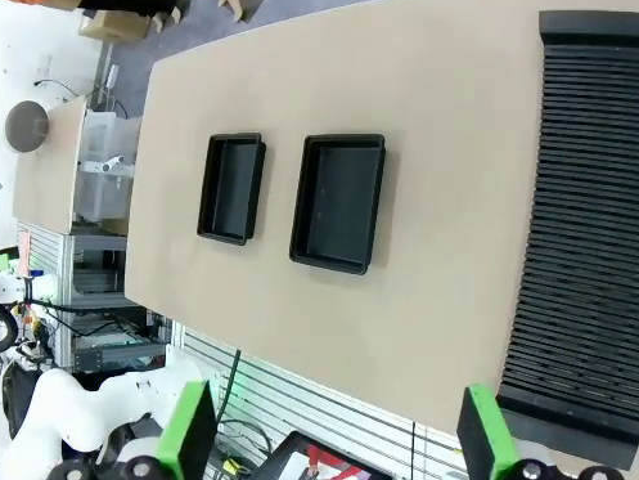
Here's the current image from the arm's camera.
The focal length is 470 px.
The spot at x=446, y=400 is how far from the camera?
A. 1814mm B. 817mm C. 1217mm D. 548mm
D
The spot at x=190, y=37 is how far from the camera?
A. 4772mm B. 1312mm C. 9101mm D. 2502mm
D
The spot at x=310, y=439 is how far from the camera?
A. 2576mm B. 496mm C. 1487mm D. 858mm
D
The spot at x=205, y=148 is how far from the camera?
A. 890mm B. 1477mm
A
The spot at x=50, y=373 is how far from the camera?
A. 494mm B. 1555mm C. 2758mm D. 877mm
D
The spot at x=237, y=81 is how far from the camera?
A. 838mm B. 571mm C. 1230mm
A
